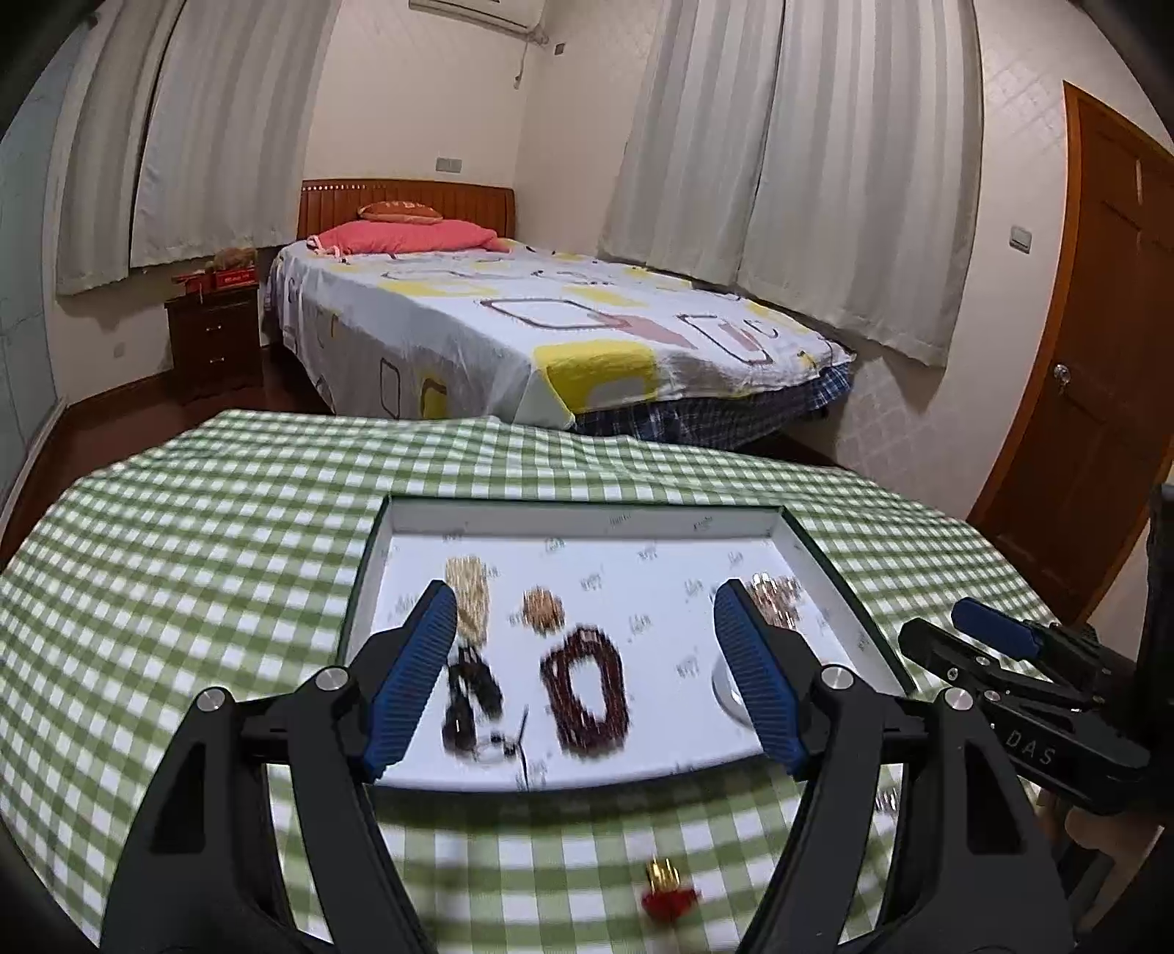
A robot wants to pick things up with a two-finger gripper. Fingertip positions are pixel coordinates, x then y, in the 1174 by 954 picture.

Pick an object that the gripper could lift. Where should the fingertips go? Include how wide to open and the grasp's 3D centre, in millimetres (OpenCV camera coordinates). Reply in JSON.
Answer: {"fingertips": [[528, 688], [638, 691]], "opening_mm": 62, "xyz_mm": [-2, 121, 232]}

